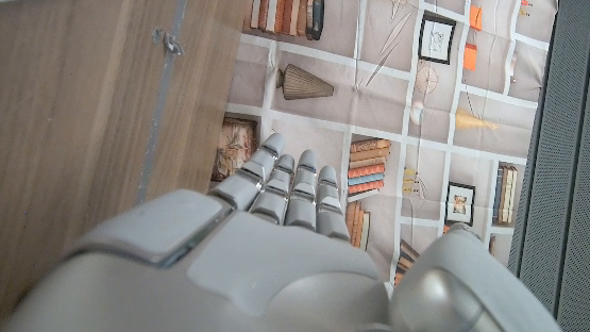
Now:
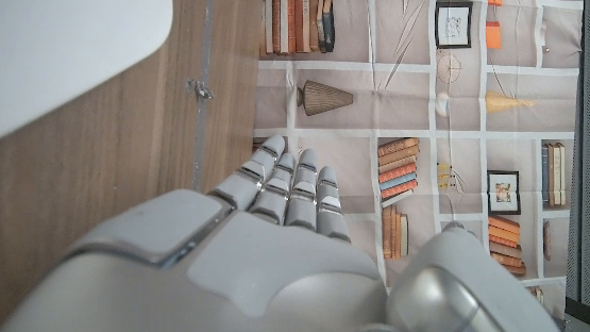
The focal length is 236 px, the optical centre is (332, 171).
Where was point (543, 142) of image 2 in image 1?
[500, 163]
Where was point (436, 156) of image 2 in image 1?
[404, 161]
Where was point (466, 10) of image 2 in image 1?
[449, 28]
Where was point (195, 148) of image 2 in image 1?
[155, 104]
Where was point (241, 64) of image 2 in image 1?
[221, 32]
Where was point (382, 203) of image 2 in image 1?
[348, 198]
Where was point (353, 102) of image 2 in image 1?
[333, 95]
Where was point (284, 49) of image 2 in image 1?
[269, 27]
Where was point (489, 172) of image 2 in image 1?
[450, 184]
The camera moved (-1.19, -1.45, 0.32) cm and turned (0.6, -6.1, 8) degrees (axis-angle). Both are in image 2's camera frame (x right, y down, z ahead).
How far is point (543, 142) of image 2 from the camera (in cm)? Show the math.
Same point in image 1: (500, 163)
Lens distortion: small
Corrected for the turn = (500, 163) rotated by (-0.6, 6.1, -8) degrees = (538, 138)
Shift in x = 538 − 543 = -5 px, too small to triangulate
Depth ≈ 63.7 cm
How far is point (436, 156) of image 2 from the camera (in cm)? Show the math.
Same point in image 1: (404, 161)
Lens distortion: small
Corrected for the turn = (404, 161) rotated by (-0.6, 6.1, -8) degrees = (430, 151)
Shift in x = 430 − 436 = -6 px, too small to triangulate
Depth ≈ 60.2 cm
